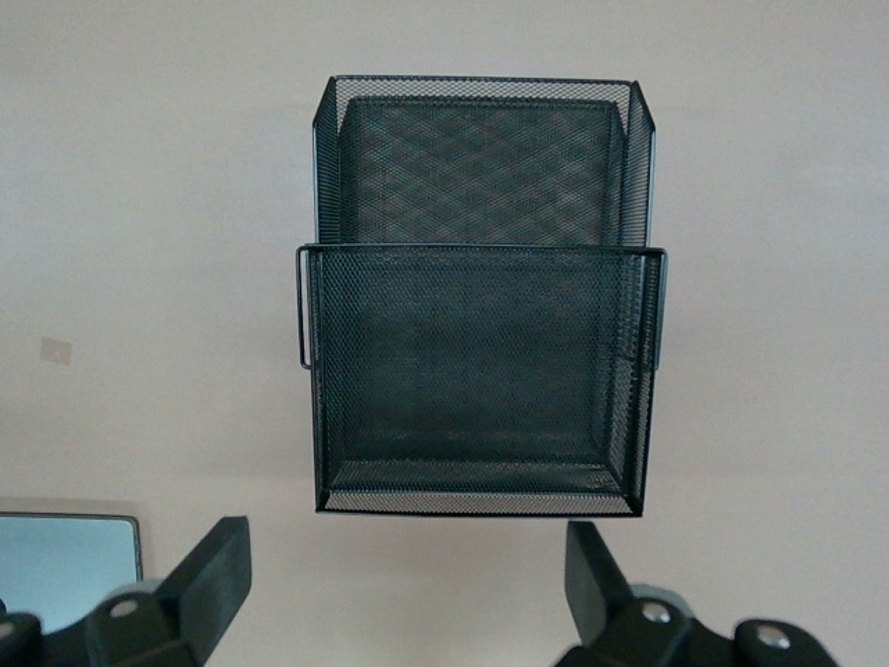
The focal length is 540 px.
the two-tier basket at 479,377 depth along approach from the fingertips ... 37.1 cm
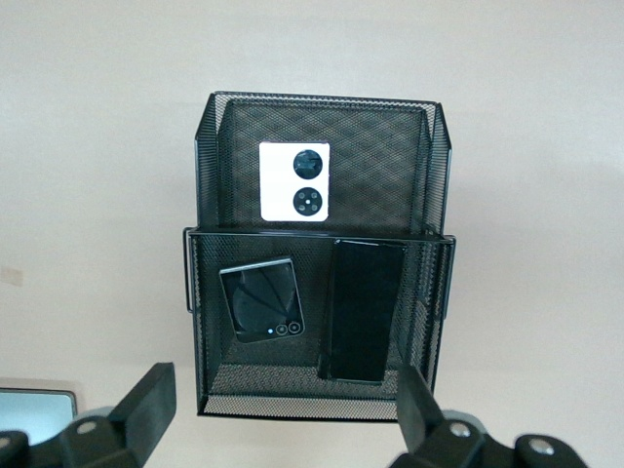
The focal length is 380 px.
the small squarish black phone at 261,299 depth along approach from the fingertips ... 21.2 cm
